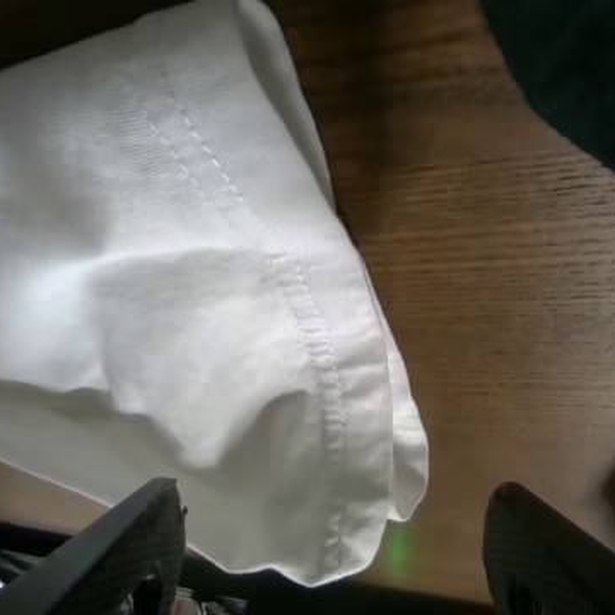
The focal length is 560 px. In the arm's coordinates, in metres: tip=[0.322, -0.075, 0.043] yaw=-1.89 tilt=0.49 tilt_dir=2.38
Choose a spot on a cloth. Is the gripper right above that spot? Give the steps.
Cloth: pixel (86, 306)
Where the gripper would land: (382, 299)
Error right in the image ~ -0.070 m
Error up in the image ~ -0.007 m
Image right, in the arm's axes = (cos(yaw), sin(yaw)) = (cos(-1.89), sin(-1.89)) = (-0.314, -0.949)
Image up, in the arm's axes = (-sin(yaw), cos(yaw)) = (0.949, -0.314)
Move = error right * image right + error up * image up = -0.070 * (-0.314, -0.949) + (-0.007) * (0.949, -0.314) = (0.015, 0.069) m
New position = tip + move = (0.322, -0.075) + (0.015, 0.069) = (0.337, -0.006) m
Distance to move = sqrt(0.015**2 + 0.069**2) = 0.071 m
Lined up (within 0.02 m)? 0.071 >= 0.02, so no
